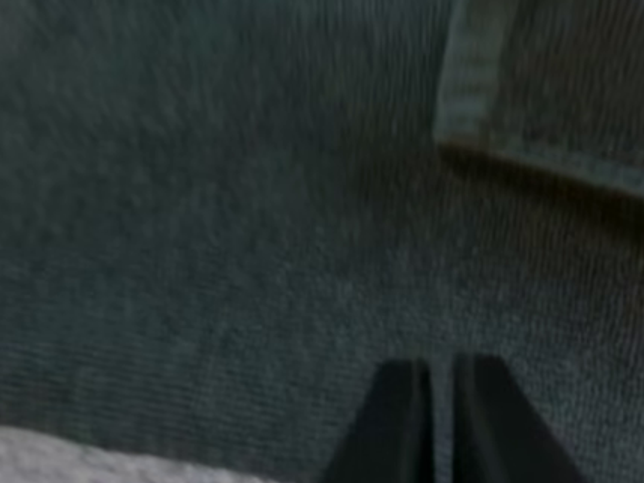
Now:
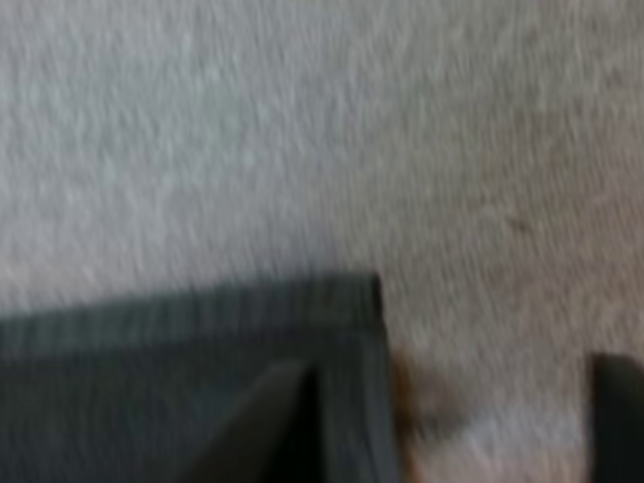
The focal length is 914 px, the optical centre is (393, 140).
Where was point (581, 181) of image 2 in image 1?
out of view
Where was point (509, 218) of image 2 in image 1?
out of view
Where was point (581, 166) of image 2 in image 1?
out of view
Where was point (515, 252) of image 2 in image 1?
out of view
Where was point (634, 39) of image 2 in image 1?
out of view
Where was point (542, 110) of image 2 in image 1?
out of view
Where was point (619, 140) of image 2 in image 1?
out of view
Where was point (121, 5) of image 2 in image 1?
out of view
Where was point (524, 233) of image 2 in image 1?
out of view
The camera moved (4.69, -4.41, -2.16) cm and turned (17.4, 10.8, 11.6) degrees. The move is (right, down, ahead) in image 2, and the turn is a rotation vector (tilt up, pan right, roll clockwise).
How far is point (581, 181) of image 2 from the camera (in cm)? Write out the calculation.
In image 1: out of view, so can't triangulate
Depth by eye ≈ 28.6 cm
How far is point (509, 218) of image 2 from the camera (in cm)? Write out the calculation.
In image 1: out of view, so can't triangulate
Depth by eye ≈ 28.4 cm
